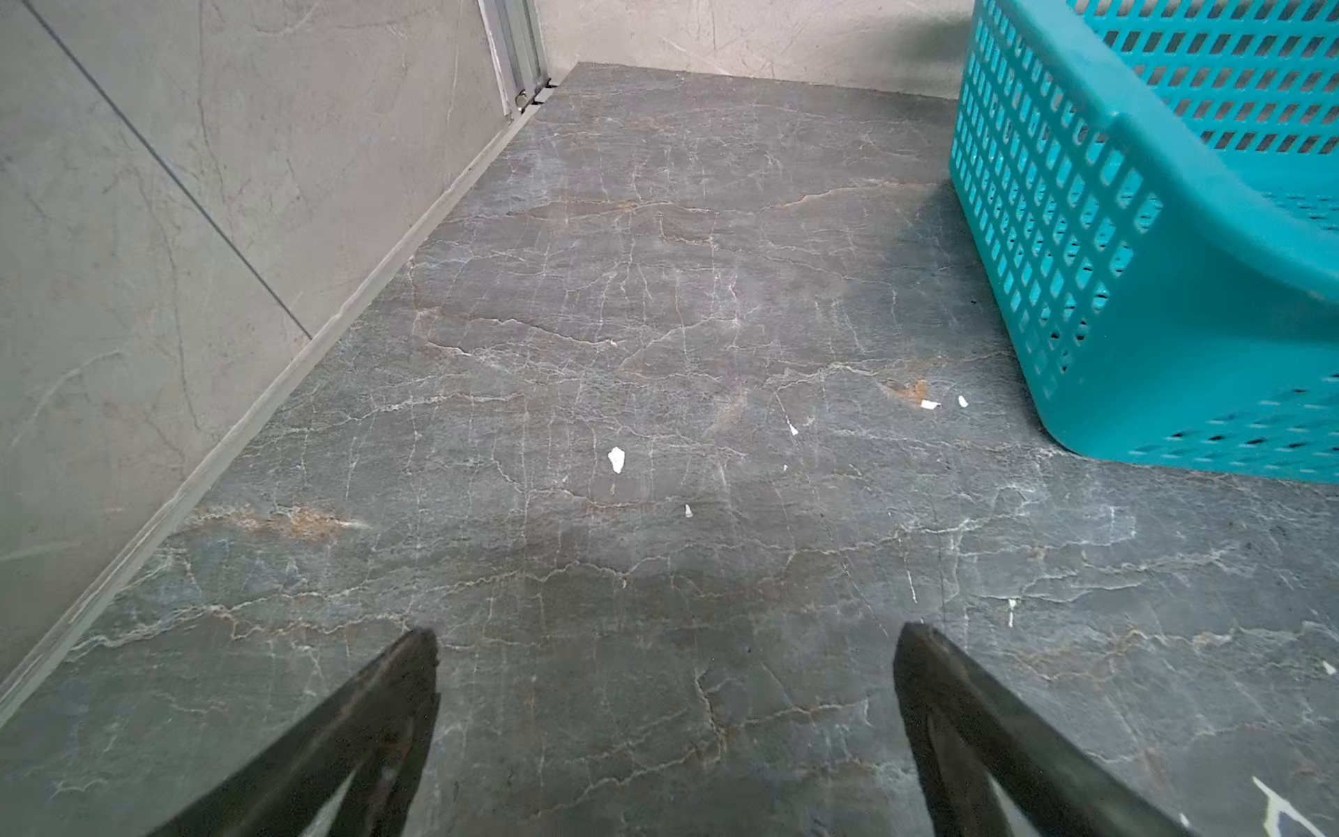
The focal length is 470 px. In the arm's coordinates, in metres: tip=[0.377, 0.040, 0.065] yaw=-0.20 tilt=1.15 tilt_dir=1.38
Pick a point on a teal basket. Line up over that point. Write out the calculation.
Teal basket: pixel (1146, 134)
Where the gripper would land: (672, 707)
Error right in the image: about 0.110 m
Error up in the image: about 0.090 m
Image right, in the arm's axes = (cos(yaw), sin(yaw)) = (cos(-0.20), sin(-0.20)) = (0.980, -0.199)
Image up, in the arm's axes = (-sin(yaw), cos(yaw)) = (0.199, 0.980)
Move = error right * image right + error up * image up = 0.110 * (0.980, -0.199) + 0.090 * (0.199, 0.980) = (0.126, 0.066) m
Target = tip + move = (0.377, 0.040) + (0.126, 0.066) = (0.503, 0.106) m
Length of the move = sqrt(0.126^2 + 0.066^2) = 0.142 m
Lined up before the move (within 0.02 m)? 0.142 >= 0.02, so no
